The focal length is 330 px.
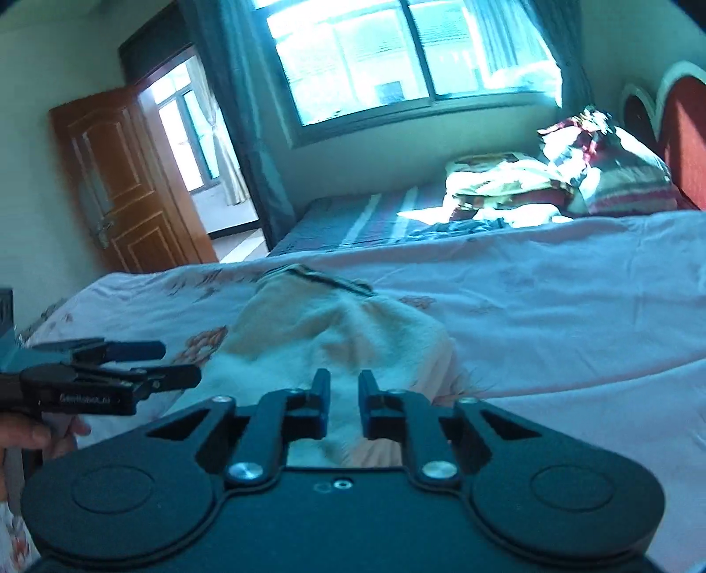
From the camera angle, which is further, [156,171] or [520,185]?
[156,171]

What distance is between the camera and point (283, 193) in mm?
1980

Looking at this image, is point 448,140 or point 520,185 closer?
point 520,185

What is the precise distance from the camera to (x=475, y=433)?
71 millimetres

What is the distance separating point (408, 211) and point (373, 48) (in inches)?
43.28

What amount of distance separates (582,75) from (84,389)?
208.0 centimetres

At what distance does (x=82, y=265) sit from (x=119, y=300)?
5.417ft

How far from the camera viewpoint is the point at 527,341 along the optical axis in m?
0.256

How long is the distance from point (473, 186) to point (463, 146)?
0.643 m

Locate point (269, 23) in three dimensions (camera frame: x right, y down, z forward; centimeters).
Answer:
(-47.7, -174.2, 146.8)

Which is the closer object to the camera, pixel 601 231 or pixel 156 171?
pixel 601 231

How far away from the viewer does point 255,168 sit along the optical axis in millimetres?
1840

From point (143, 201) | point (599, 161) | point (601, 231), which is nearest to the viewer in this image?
point (601, 231)

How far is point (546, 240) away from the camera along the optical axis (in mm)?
374

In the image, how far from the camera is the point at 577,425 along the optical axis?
176mm

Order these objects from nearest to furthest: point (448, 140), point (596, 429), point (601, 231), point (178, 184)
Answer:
point (596, 429) → point (601, 231) → point (448, 140) → point (178, 184)

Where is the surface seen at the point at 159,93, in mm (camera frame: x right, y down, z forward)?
(-2459, -2746, 3183)

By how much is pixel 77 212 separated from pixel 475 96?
262.2 cm

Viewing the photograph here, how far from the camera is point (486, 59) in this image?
1390 millimetres

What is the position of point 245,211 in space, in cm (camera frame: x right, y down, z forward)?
(-113.8, -101.3, 353.7)

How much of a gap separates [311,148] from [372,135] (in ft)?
1.259

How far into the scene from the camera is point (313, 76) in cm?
170.2

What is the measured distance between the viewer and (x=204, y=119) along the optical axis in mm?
3402
